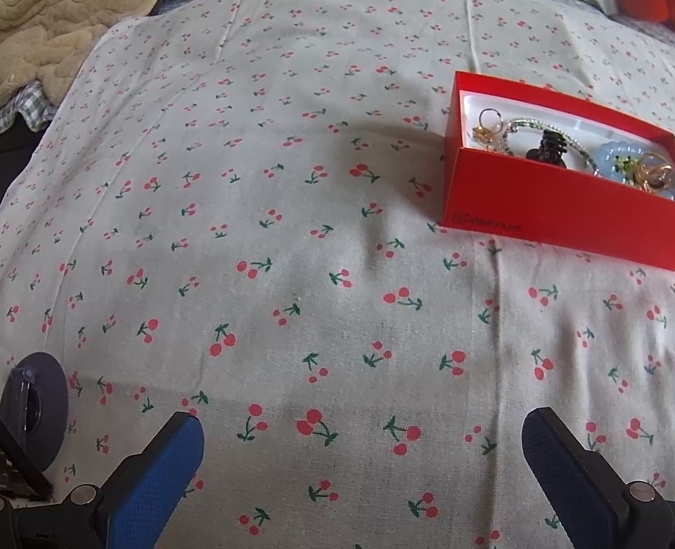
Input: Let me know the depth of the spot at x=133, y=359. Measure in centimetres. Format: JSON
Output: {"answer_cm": 17.8}
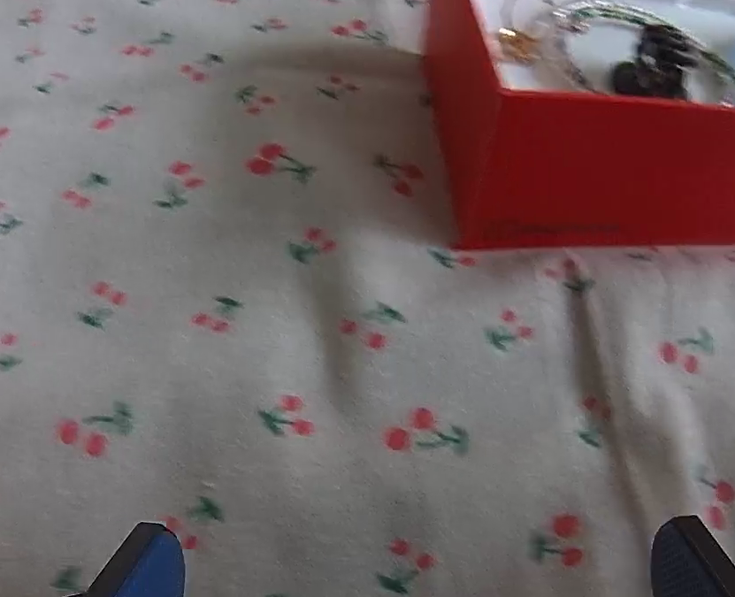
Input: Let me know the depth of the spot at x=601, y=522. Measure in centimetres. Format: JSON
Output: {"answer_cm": 13.8}
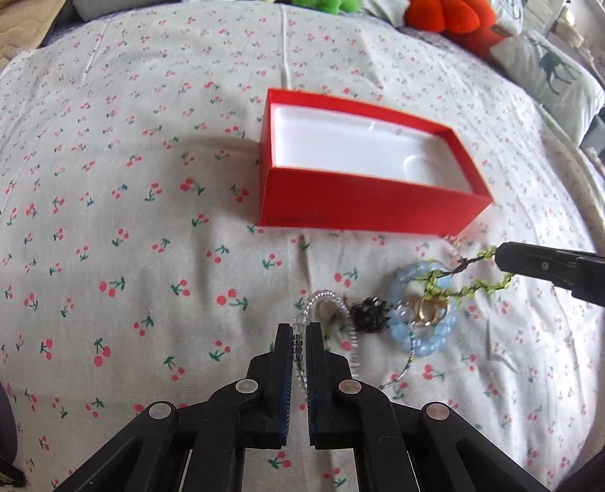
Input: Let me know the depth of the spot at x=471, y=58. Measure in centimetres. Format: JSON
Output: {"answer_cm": 52.4}
